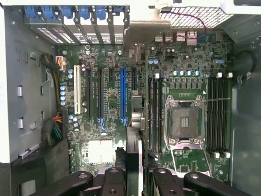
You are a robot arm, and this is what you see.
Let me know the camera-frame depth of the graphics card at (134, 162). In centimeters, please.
About 12.6 cm
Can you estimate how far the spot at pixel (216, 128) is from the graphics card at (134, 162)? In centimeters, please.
About 27.4 cm
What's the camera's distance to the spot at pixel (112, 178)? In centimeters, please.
About 9.8 cm
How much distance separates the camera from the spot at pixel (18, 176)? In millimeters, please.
About 196 mm
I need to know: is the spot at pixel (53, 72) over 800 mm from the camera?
Nope
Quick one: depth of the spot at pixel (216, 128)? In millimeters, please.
About 348 mm
